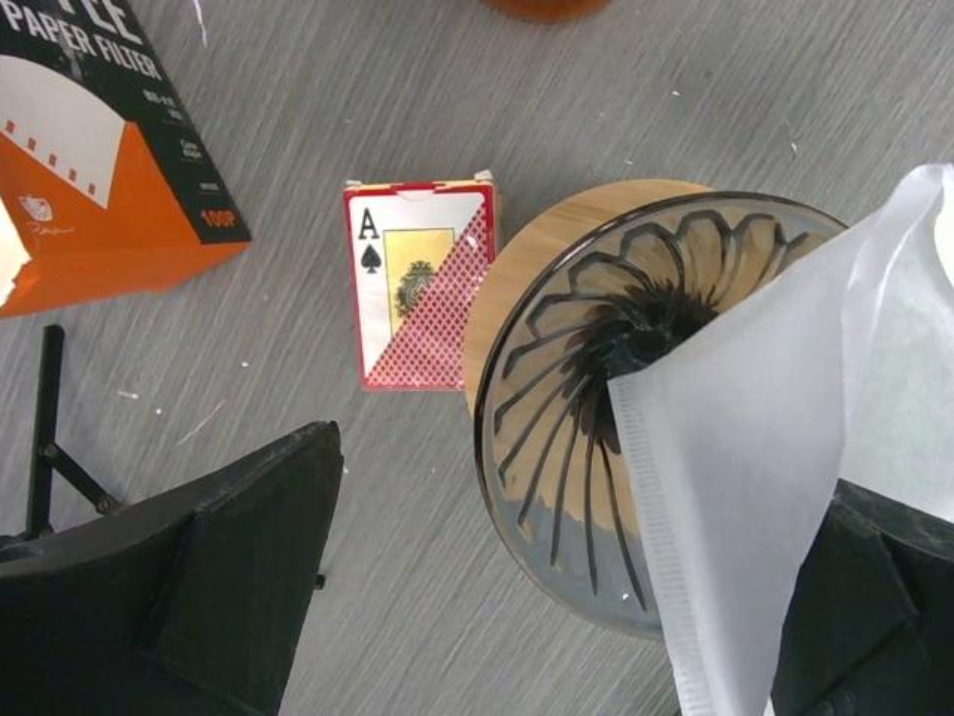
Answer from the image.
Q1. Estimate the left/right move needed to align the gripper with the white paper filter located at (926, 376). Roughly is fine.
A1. Right 0.07 m.

